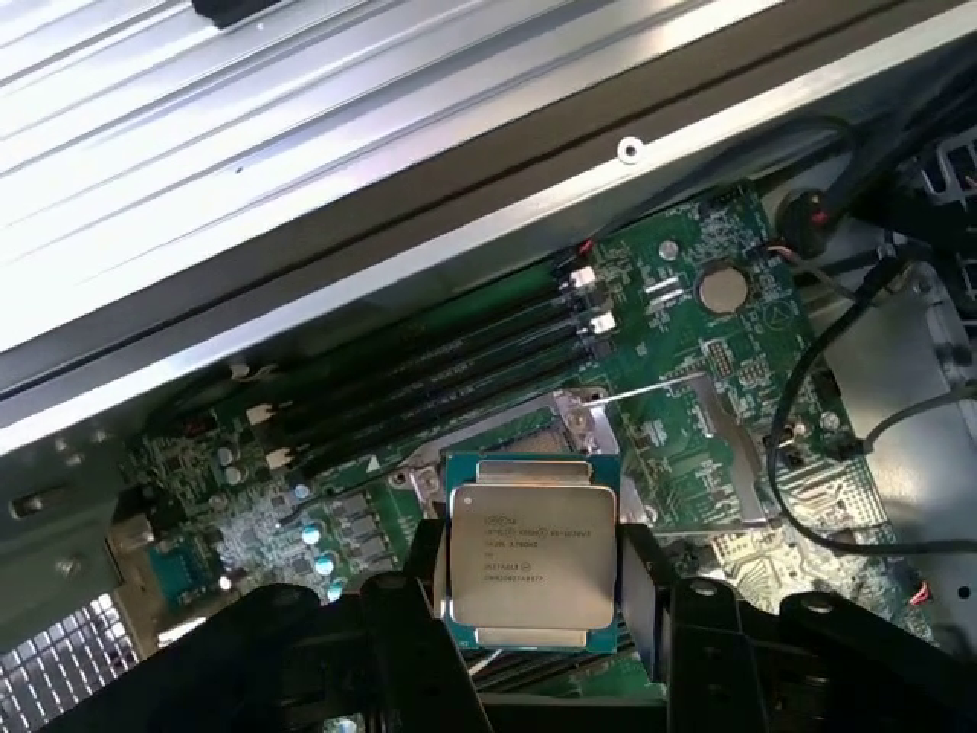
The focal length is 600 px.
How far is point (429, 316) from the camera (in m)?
0.26
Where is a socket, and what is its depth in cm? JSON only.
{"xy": [535, 435], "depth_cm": 26.0}
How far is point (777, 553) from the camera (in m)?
0.26
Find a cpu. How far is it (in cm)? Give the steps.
Position in the image: (533, 555)
Endpoints: (524, 648), (528, 454)
Apparent span = sqrt((528 - 524)**2 + (648 - 454)**2) = 194 px
True span ~ 4.6 cm
Depth = focal length * true span / apparent span = 600 * 4.6 / 194 = 14.2 cm
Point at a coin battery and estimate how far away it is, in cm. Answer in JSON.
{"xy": [721, 289], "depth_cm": 25.2}
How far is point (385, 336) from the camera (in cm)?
26.6
